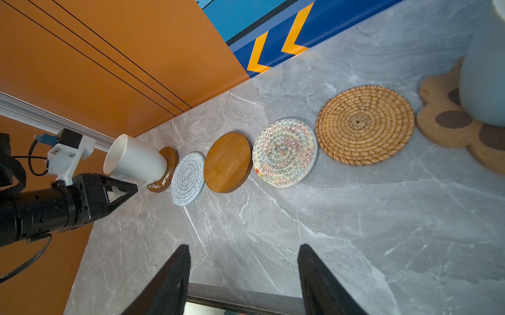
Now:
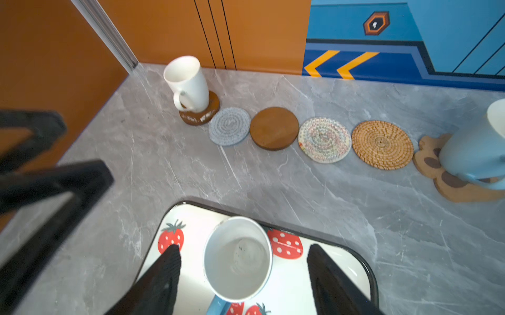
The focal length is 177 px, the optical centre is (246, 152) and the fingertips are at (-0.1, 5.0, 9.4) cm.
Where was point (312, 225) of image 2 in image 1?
[293, 289]
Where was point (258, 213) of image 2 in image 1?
[228, 286]
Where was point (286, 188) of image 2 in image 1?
[252, 239]
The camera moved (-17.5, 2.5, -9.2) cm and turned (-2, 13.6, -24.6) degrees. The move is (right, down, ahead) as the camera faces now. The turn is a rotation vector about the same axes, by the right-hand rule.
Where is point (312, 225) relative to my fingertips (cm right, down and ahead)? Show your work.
Same point in image 1: (293, 289)
Lens distortion: small
Corrected for the turn = (293, 289) rotated by (2, -13.6, 24.6) degrees = (193, 278)
Disparity in x = 193 - 312 = -119 px
Pixels from centre = 193 - 246 = -53 px
Depth = (focal length × move right - pixels from centre × move ahead) / disparity = (177 × (-17.5) - (-53) × (-9.2)) / (-119) = (-3097.5 - 487.6) / (-119) = -3585.1 / (-119) = 30.1 cm
Right of the camera ≈ 11.3 cm
Down from the camera ≈ 11.6 cm
Offset = (right, down, depth) - fingertips = (11.3, 11.6, 30.1) - (-0.1, 5.0, 9.4) = (11.4, 6.6, 20.7) cm
Would the fingertips close on that exact spot? no
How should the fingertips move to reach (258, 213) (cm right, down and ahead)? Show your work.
Same point in image 1: (228, 286)
Lens distortion: small
Corrected for the turn = (228, 286) rotated by (2, -13.6, 24.6) degrees = (128, 259)
Disparity in x = 128 - 258 = -130 px
Pixels from centre = 128 - 246 = -118 px
Depth = (focal length × move right - pixels from centre × move ahead) / disparity = (177 × (-17.5) - (-118) × (-9.2)) / (-130) = (-3097.5 - 1085.6) / (-130) = -4183.1 / (-130) = 32.2 cm
Right of the camera ≈ 2.2 cm
Down from the camera ≈ 10.3 cm
Offset = (right, down, depth) - fingertips = (2.2, 10.3, 32.2) - (-0.1, 5.0, 9.4) = (2.3, 5.3, 22.8) cm
Would the fingertips close on that exact spot? no
